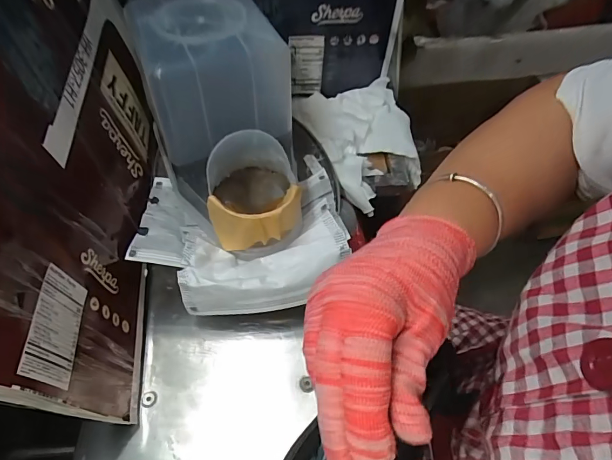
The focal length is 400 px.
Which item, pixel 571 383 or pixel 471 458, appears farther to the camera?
pixel 471 458

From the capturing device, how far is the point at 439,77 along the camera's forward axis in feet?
3.910

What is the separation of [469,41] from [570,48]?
353mm

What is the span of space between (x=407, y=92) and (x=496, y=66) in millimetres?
280

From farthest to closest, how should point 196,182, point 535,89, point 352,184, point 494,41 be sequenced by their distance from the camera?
point 494,41 > point 352,184 > point 196,182 > point 535,89

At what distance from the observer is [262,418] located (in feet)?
1.120

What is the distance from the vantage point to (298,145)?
51.6 cm

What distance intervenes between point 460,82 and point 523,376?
3.834ft

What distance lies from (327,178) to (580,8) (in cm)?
134.7

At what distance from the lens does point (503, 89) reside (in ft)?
4.215

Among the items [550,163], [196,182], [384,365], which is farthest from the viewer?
[196,182]

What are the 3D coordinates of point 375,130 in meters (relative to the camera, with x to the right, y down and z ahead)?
(0.094, -0.135, 0.556)

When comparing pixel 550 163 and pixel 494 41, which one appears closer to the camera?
pixel 550 163

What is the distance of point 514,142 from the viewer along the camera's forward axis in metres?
0.297

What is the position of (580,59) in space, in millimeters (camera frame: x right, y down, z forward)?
(848, -520, 1292)

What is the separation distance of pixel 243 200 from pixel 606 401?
1.087 feet

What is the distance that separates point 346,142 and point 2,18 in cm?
35.6

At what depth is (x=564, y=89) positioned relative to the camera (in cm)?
31.0

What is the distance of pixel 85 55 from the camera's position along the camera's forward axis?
392 mm

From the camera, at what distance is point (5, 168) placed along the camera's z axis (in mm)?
251

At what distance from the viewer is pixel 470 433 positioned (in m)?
0.281

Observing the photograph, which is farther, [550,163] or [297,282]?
[297,282]

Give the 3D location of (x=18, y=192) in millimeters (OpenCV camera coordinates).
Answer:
(-190, -24, 259)
